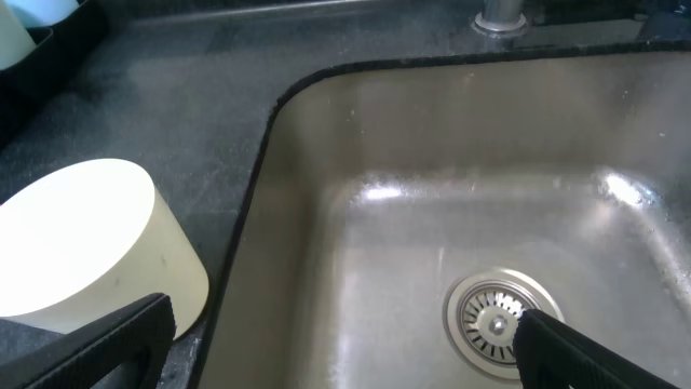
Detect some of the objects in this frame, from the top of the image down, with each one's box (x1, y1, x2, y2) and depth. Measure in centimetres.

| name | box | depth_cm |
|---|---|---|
| metal faucet | [473, 0, 527, 38] | 36.0 |
| black tray | [0, 0, 109, 148] | 39.4 |
| stainless steel sink | [202, 53, 691, 389] | 47.4 |
| white cylindrical container | [0, 159, 208, 338] | 14.3 |
| metal sink strainer | [445, 269, 564, 379] | 37.8 |

